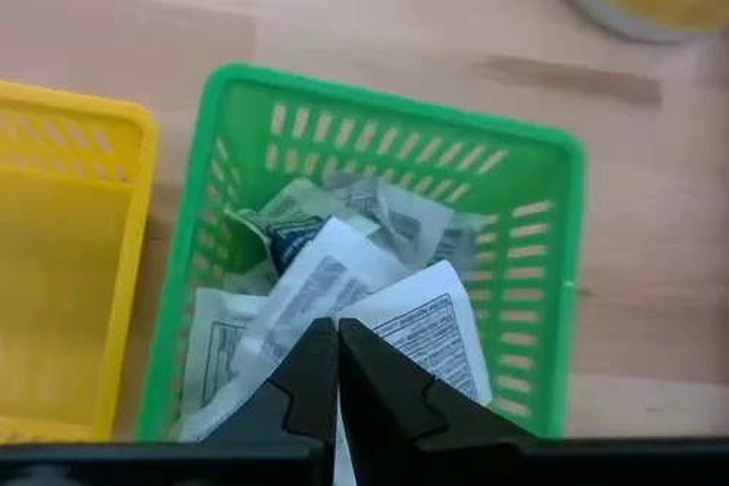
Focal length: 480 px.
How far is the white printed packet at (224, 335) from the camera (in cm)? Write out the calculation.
Physical size ≈ 3.0 cm
Endpoints: (214, 395), (231, 294)
Apparent size = √((231 − 214)² + (395 − 294)²) = 102 px
Distance = focal length × physical size ÷ apparent size = 480 × 3.0 ÷ 102 = 14.1 cm
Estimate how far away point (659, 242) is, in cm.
20.6
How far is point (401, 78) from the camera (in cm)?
20.1
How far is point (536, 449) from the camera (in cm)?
3.8
